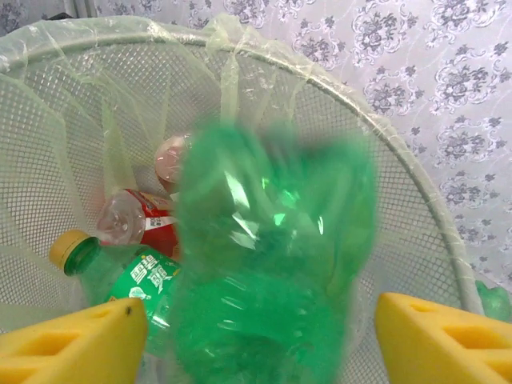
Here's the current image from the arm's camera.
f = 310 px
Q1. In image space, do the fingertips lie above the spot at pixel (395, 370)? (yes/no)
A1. yes

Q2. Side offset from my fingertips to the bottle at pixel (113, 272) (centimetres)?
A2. 9.4 centimeters left

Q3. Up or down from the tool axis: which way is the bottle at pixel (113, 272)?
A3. down

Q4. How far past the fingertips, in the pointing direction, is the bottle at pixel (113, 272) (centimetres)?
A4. about 9.1 centimeters

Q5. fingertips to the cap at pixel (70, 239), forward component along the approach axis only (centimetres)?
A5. about 12.0 centimeters

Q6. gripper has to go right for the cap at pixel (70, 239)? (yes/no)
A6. no

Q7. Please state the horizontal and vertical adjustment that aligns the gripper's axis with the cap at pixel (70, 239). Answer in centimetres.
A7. 13.6 centimeters left; 5.5 centimeters down

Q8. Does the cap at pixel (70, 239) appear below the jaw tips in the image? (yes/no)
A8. no

